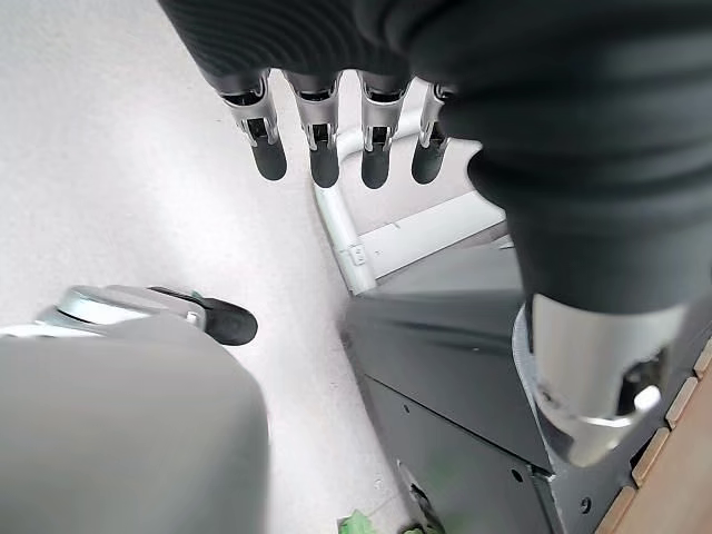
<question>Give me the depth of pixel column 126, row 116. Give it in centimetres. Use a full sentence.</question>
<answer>Pixel column 126, row 116 sits 53.3 centimetres from the camera.</answer>
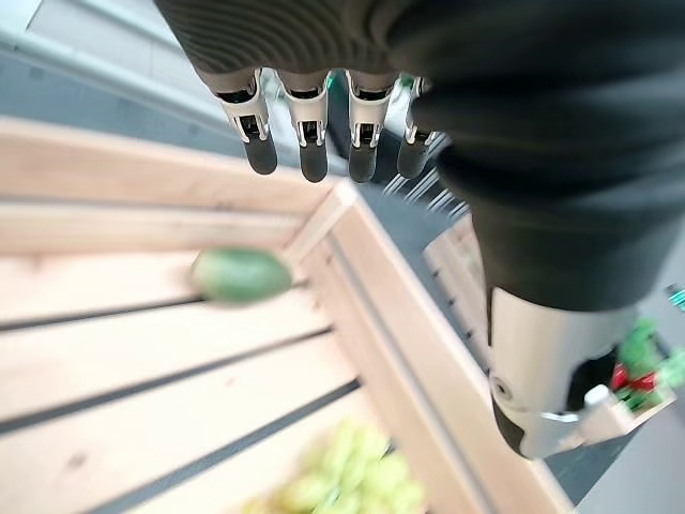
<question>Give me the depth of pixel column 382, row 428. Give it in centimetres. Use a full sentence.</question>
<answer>Pixel column 382, row 428 sits 35.7 centimetres from the camera.</answer>
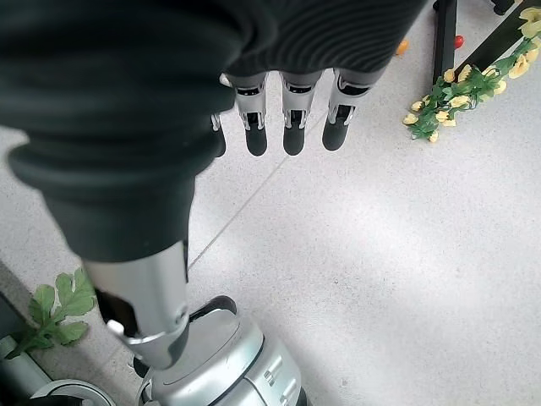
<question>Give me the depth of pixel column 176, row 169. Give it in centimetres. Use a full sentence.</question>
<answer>Pixel column 176, row 169 sits 5.6 centimetres from the camera.</answer>
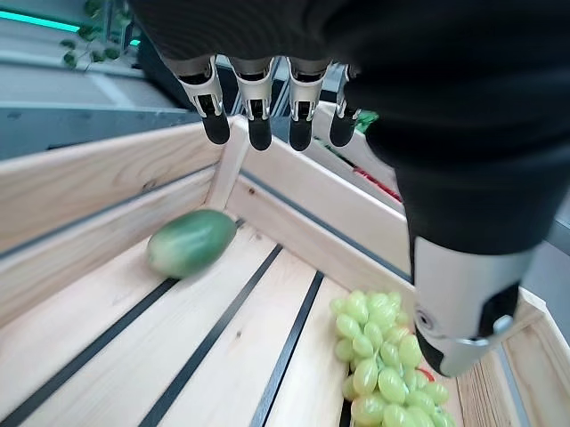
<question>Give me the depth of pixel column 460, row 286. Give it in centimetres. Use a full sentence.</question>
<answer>Pixel column 460, row 286 sits 7.3 centimetres from the camera.</answer>
